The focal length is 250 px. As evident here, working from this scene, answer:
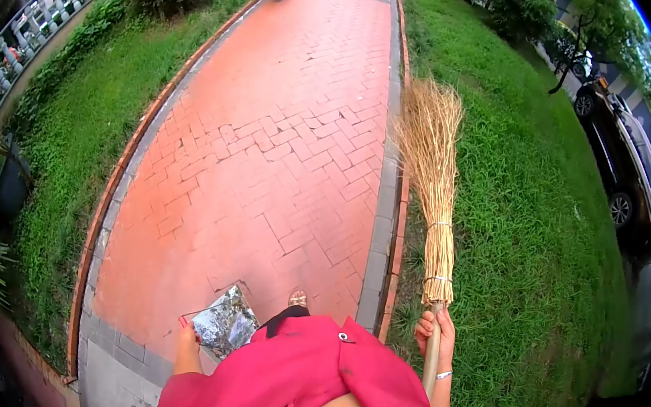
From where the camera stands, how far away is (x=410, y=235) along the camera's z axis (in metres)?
1.428

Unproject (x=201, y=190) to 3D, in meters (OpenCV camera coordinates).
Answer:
(-0.778, -0.086, 1.427)

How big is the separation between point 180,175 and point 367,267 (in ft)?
4.338

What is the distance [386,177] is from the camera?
5.295ft

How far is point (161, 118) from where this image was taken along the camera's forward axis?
157.0 cm

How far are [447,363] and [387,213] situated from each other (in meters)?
1.198

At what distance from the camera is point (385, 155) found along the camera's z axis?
1684 millimetres

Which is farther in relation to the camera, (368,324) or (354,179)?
(354,179)

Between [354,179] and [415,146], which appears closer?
[415,146]

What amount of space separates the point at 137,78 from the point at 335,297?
8.169 ft

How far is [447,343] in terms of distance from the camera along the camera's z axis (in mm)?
372

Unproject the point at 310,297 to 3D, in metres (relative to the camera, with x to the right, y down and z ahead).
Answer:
(-0.076, 0.502, 1.263)

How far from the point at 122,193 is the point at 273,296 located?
128.0 cm

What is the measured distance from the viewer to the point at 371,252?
4.657 feet

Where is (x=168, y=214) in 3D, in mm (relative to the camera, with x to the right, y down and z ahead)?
(-980, 67, 1321)

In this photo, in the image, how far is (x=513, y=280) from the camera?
46.91 inches

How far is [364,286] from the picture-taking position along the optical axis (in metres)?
1.340

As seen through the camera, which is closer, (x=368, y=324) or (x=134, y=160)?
(x=368, y=324)

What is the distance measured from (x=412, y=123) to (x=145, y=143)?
5.912 feet

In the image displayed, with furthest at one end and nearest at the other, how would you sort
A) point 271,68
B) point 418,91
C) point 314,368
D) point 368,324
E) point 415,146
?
point 271,68 → point 368,324 → point 418,91 → point 415,146 → point 314,368

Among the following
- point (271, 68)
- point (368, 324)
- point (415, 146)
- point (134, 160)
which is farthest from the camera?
point (271, 68)

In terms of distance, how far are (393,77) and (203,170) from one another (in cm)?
182.1

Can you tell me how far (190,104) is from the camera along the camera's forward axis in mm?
1643
